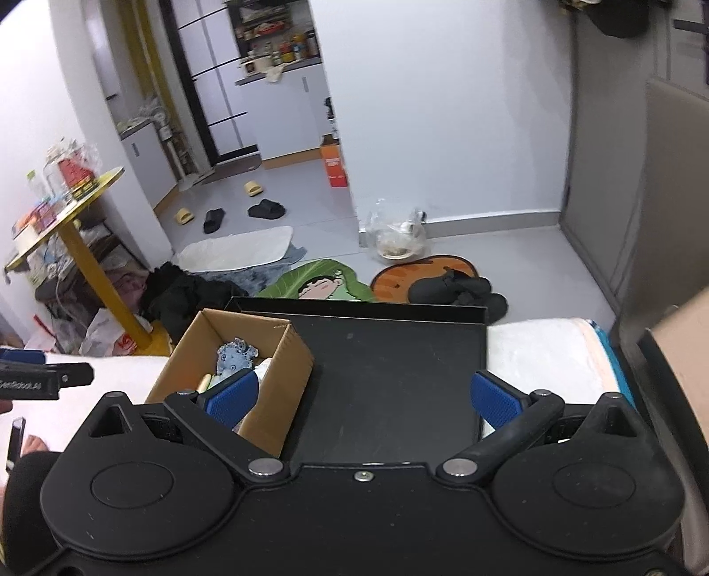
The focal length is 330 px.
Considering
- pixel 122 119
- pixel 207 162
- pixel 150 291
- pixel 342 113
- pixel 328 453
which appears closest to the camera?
pixel 328 453

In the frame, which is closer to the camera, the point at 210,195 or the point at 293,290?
the point at 293,290

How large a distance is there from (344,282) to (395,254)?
0.217 meters

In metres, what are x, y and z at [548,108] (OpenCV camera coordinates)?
(0.666, -0.663, 0.925)

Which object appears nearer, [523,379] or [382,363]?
[523,379]

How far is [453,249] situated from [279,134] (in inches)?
63.37

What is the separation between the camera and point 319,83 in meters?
1.867

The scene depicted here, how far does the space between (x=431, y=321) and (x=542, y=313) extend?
0.720 metres

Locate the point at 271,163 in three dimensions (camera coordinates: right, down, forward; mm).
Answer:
(-696, -960, 2281)

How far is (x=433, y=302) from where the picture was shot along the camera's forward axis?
101.9 centimetres

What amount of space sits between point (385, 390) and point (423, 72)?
992mm

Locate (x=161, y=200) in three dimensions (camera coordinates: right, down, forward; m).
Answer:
(-1.632, -0.729, 2.215)

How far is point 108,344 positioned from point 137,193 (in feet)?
2.622

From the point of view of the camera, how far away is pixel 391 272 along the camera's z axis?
1217 millimetres

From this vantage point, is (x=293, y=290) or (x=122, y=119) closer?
(x=293, y=290)

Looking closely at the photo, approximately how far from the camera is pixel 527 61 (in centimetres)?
81.7

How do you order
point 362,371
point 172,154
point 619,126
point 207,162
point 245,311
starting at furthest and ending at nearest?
point 207,162 > point 172,154 > point 619,126 > point 245,311 > point 362,371

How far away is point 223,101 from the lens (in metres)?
2.325

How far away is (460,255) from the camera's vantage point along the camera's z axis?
1222 mm

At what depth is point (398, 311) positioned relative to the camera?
43.6 centimetres

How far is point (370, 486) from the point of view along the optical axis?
52 millimetres

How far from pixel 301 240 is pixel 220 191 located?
1184 mm

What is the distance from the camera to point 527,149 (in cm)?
105.2
